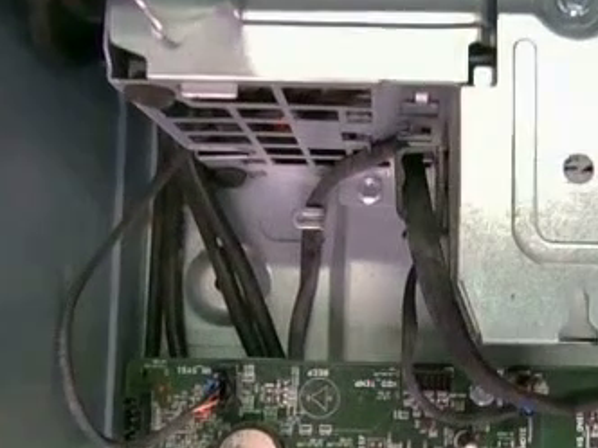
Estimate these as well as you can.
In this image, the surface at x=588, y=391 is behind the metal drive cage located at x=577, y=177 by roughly 60 mm.
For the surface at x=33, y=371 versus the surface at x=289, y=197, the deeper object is the surface at x=289, y=197.
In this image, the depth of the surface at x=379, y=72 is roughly 150 mm.
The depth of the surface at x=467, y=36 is 148 mm.
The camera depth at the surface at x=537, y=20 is 145 mm.
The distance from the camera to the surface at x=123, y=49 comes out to 159 mm.
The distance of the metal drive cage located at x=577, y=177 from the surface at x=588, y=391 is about 89 mm.
